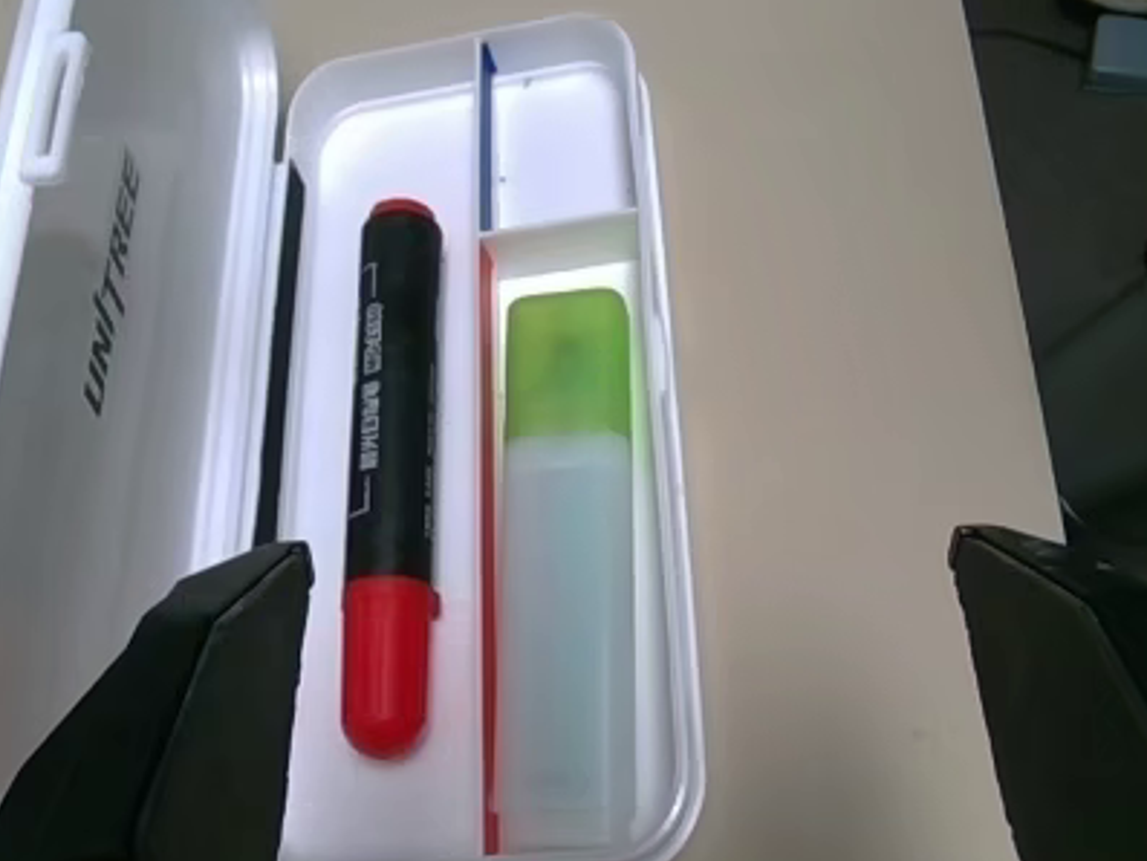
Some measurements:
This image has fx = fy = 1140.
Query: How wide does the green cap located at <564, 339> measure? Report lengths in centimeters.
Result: 2.6 cm.
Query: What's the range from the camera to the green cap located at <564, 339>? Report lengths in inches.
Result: 9.7 in.
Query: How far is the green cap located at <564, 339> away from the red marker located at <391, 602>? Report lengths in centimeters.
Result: 6.9 cm.
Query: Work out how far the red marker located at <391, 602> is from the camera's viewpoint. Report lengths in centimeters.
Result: 22.3 cm.
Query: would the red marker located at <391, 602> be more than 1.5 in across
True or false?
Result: False.
